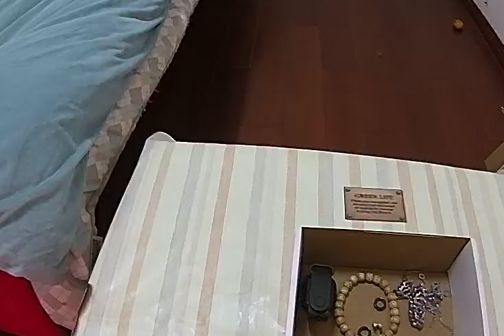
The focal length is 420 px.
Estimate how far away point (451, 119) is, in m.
1.241
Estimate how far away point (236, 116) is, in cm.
125.9
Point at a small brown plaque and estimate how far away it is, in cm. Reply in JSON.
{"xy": [375, 205], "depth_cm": 49.8}
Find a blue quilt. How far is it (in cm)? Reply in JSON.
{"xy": [29, 3], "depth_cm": 62.2}
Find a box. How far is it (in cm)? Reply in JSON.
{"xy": [448, 260], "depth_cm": 42.3}
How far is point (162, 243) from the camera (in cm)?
47.9
